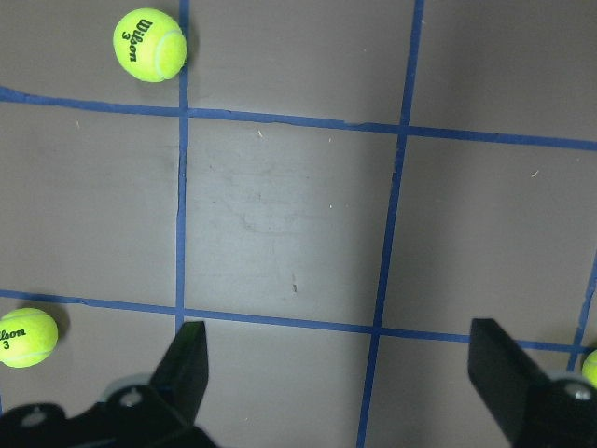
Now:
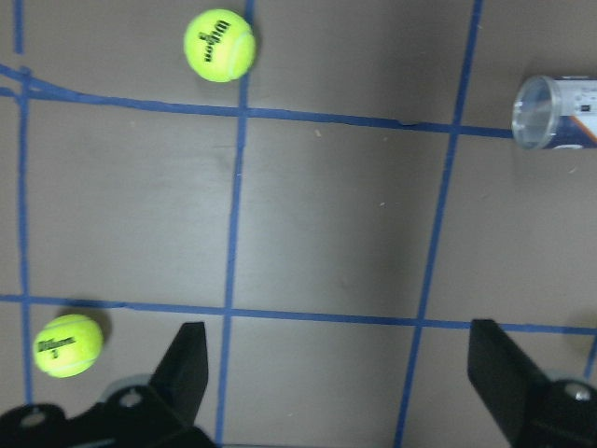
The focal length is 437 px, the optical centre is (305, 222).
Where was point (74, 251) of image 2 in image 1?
[30, 248]
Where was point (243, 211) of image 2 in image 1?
[189, 211]
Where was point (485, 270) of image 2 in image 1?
[442, 277]
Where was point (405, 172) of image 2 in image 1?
[353, 173]
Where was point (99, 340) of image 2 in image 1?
[53, 333]
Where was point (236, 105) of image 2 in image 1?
[177, 105]
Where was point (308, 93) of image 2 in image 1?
[249, 93]
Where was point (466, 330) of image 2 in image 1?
[424, 339]
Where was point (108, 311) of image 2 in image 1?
[64, 306]
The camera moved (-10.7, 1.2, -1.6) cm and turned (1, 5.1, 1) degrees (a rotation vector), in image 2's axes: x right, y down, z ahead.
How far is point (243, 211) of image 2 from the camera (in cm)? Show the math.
In image 1: (189, 211)
Lens distortion: small
Without the rotation = (189, 211) rotated by (-1, -5.1, -1) degrees = (146, 221)
Parallax in x = 146 - 243 = -97 px
Pixels from centre = 146 - 305 = -159 px
Depth = (focal length * move right - pixels from centre * move ahead) / parallax = (437 * (-10.7) - (-159) * (-1.6)) / (-97) = (-4675.9 - 254.4) / (-97) = -4930.3 / (-97) = 50.8 cm
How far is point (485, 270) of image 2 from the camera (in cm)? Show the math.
In image 1: (442, 277)
Lens distortion: small
Without the rotation = (442, 277) rotated by (-1, -5.1, -1) degrees = (402, 281)
Parallax in x = 402 - 485 = -83 px
Pixels from centre = 402 - 305 = 97 px
Depth = (focal length * move right - pixels from centre * move ahead) / parallax = (437 * (-10.7) - 97 * (-1.6)) / (-83) = (-4675.9 - (-155.2)) / (-83) = -4520.7 / (-83) = 54.5 cm
